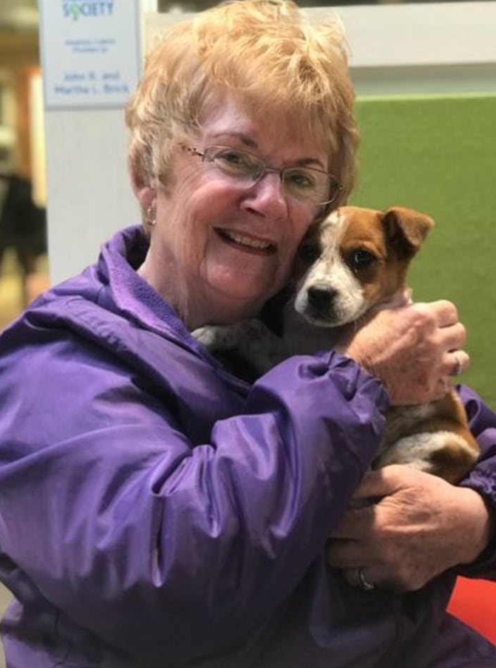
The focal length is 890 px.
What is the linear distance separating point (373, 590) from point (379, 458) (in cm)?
21

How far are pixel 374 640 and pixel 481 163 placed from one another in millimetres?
1344

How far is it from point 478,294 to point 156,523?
142 cm

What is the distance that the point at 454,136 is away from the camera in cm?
212

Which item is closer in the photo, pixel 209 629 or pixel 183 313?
pixel 209 629

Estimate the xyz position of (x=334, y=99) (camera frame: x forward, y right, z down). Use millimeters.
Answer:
(1232, 119, -323)

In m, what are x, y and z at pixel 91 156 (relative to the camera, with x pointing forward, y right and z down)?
(2.26, -0.39, -0.45)

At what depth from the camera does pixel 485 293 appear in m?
2.15

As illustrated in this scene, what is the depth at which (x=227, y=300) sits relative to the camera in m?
1.26

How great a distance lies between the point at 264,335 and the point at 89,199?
1.13 meters

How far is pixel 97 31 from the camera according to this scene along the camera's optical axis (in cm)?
214

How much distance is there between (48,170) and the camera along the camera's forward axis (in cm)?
228

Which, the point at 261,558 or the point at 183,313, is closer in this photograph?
the point at 261,558

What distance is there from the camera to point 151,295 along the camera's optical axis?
116cm

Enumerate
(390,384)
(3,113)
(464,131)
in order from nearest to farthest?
(390,384) < (464,131) < (3,113)

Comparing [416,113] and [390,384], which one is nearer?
[390,384]

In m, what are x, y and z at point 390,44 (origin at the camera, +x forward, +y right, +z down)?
(2.15, 0.34, -0.70)

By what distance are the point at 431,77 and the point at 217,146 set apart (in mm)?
1184

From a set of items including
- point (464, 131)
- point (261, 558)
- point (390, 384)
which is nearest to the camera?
point (261, 558)

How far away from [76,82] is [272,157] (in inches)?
46.2

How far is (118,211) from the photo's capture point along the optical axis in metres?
2.30

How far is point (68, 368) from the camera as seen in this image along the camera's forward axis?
104 centimetres

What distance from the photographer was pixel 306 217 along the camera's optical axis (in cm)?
126
